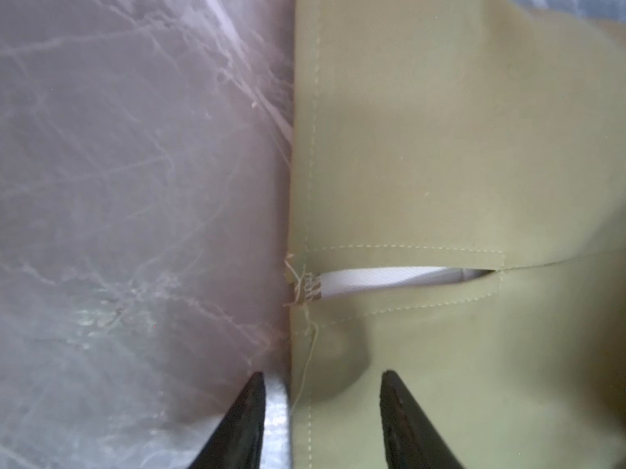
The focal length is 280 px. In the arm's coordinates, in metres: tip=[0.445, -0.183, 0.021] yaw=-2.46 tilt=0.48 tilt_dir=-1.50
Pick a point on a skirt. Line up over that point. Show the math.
Skirt: at (473, 159)
Spot straight below the gripper: (316, 377)
Error right in the image ≈ 0.057 m
Error up in the image ≈ 0.073 m
Image right, in the arm's axes = (cos(yaw), sin(yaw)) = (cos(-2.46), sin(-2.46)) = (-0.777, -0.630)
Image up, in the arm's axes = (-sin(yaw), cos(yaw)) = (0.630, -0.777)
Move = error right × image right + error up × image up = 0.057 × (-0.777, -0.630) + 0.073 × (0.630, -0.777) = (0.002, -0.093) m
Target = tip + move = (0.445, -0.183) + (0.002, -0.093) = (0.447, -0.276) m
Distance to move = √(0.002² + (-0.093)²) = 0.093 m
Already lined up (within 0.02 m)? 0.093 ≥ 0.02, so no
